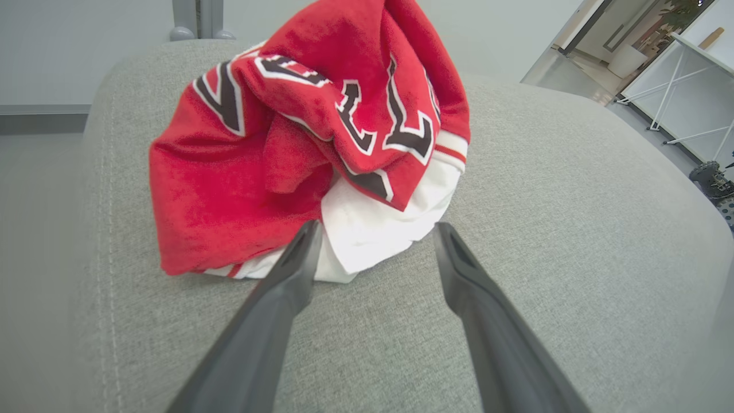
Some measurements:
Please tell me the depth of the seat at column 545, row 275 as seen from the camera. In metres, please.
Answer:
0.213m.
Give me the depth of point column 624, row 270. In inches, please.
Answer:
10.2in.
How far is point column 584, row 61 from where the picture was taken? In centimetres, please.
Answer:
359.7cm.
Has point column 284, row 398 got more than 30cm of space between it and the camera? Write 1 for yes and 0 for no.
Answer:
0
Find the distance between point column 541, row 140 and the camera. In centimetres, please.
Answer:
36.6cm.
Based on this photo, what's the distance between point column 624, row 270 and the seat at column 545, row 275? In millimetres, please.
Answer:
116mm.
